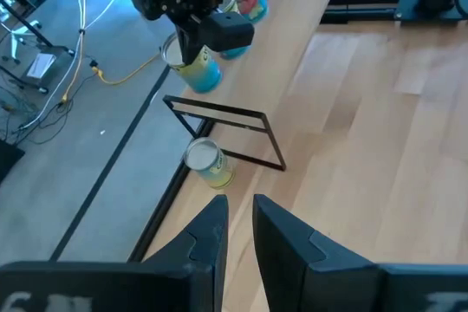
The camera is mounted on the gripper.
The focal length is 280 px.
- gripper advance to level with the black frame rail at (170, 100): 41.7 cm
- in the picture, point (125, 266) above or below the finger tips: below
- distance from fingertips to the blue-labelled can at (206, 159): 40.6 cm
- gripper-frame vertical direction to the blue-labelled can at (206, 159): down
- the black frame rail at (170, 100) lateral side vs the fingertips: left
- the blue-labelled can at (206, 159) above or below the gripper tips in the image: above
